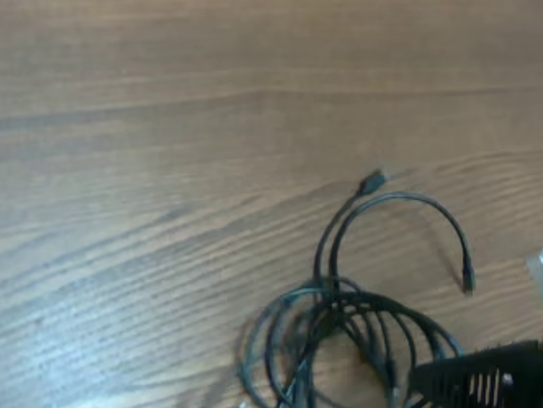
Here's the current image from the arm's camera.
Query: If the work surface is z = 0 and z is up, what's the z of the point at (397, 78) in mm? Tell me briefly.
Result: The point at (397, 78) is 0 mm above the work surface.
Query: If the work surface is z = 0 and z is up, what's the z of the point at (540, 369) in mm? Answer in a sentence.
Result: Relative to the work surface, the height of the point at (540, 369) is 171 mm.
